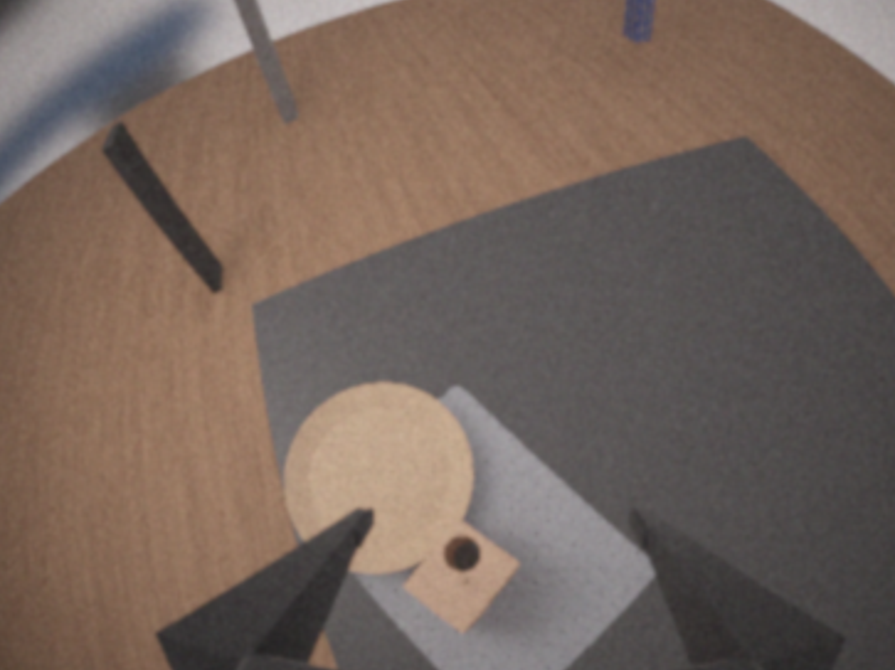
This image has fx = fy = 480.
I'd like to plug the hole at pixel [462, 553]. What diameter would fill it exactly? 0.043 metres
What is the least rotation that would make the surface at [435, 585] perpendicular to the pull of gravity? 0°
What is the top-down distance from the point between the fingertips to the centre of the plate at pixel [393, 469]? 0.223 metres
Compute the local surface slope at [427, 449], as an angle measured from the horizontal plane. 0°
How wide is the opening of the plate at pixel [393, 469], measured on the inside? 0.261 metres
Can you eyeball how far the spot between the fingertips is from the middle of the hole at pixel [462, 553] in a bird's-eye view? 0.064 metres
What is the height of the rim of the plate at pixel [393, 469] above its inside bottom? 0.016 metres
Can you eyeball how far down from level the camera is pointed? 58°
